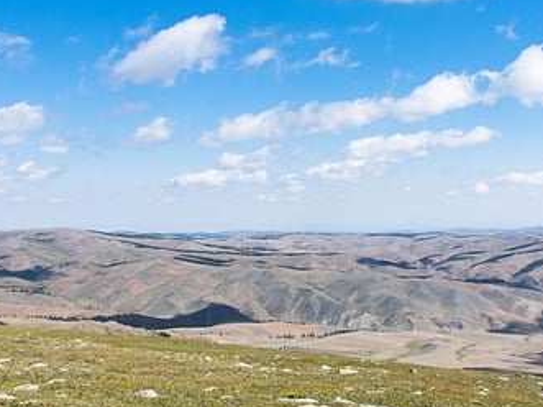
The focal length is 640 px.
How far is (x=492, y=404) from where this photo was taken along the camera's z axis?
40.7 meters

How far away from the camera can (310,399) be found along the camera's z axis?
35973mm

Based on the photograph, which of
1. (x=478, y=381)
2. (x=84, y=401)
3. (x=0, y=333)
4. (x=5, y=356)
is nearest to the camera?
(x=84, y=401)

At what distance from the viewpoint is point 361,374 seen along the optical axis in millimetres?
54831

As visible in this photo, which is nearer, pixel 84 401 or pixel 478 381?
pixel 84 401

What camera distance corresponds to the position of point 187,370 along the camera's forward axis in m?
47.7

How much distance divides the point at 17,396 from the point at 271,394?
13.9 meters

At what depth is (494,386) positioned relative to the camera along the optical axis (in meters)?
53.2

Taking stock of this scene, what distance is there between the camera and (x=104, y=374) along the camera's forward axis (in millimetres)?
41607

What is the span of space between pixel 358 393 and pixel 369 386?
459 centimetres

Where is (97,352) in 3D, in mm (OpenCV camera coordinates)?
(-15218, 13136, 57341)

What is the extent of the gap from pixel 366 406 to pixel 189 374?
14.7 m

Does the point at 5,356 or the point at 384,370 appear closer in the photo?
the point at 5,356

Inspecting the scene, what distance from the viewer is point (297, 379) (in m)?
46.9

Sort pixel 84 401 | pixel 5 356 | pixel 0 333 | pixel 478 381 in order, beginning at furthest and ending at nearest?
pixel 0 333 > pixel 478 381 > pixel 5 356 > pixel 84 401

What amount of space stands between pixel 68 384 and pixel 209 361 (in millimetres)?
21307

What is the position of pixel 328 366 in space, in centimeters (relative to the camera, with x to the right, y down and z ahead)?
(564, 1595, 6216)

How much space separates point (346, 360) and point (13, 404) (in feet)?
165

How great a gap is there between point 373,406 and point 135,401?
42.5 ft

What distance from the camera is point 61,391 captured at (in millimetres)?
34320

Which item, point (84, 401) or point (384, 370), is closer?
point (84, 401)

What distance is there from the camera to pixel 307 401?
116 feet

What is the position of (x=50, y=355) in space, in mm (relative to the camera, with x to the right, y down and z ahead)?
(-17354, 12012, 51495)
